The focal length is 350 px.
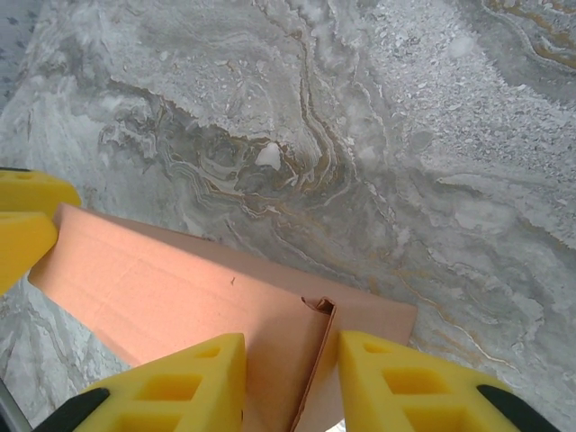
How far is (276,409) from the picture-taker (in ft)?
0.28

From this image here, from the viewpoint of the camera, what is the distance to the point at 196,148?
10.95 inches

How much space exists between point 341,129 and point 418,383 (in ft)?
0.54

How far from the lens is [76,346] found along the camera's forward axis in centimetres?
30.6

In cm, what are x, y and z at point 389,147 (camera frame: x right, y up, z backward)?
(5.5, 3.8, -19.5)

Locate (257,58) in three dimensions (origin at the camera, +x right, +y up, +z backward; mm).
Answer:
(-24, 120, -264)

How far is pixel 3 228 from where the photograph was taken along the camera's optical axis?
0.14m

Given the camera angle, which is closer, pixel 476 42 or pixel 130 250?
pixel 130 250

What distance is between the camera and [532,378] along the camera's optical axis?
0.14m

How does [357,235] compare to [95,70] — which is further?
[95,70]

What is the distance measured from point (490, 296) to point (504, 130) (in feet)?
0.26

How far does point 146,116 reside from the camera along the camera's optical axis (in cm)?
32.5

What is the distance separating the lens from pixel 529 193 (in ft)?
0.51

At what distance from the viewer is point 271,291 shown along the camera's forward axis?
0.303ft

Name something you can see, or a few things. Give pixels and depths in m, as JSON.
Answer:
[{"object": "paper box", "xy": [153, 279], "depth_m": 0.118}]

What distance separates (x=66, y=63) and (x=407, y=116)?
0.45 m

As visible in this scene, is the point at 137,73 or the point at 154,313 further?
the point at 137,73

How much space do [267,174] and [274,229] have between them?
39 millimetres
